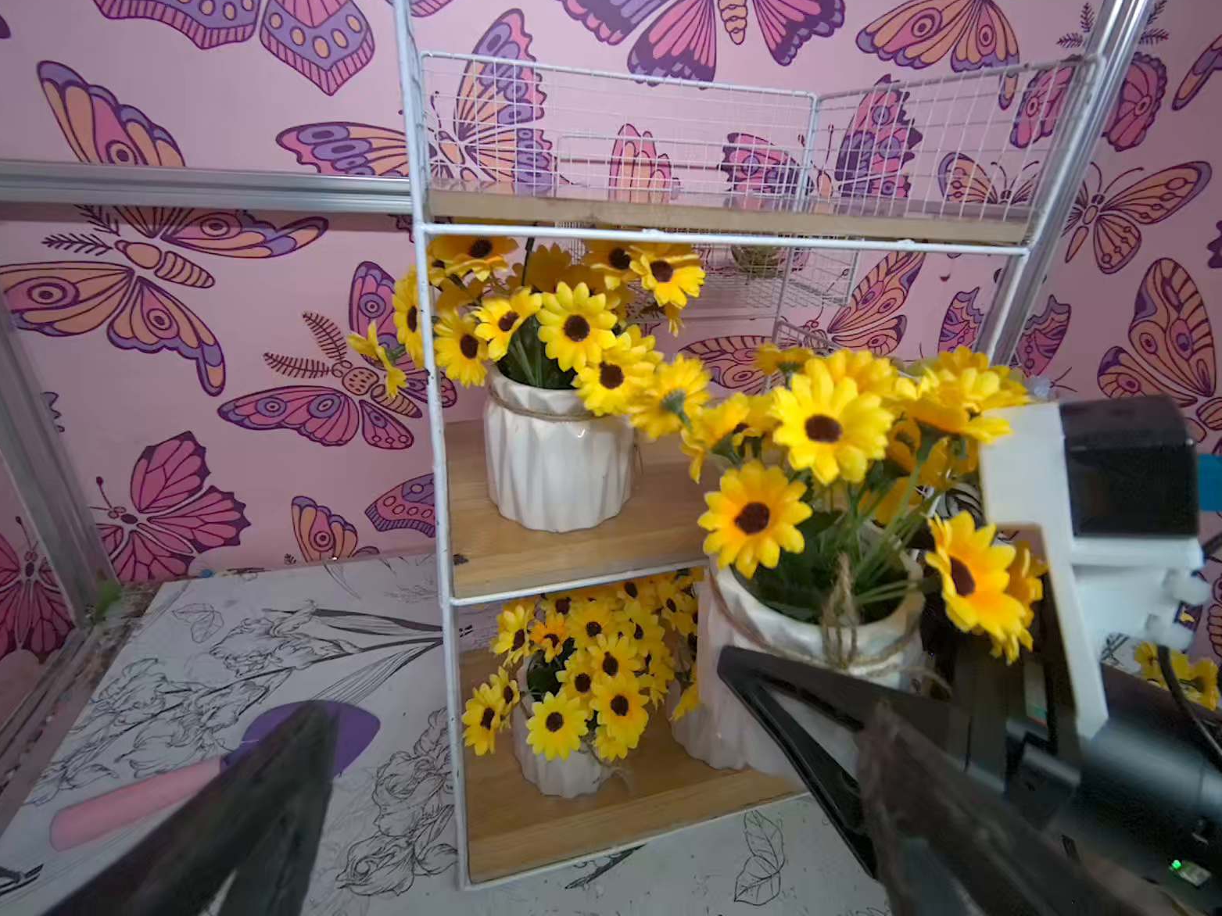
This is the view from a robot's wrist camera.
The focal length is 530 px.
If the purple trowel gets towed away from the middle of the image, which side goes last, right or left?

right

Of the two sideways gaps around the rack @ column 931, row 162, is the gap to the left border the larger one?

yes

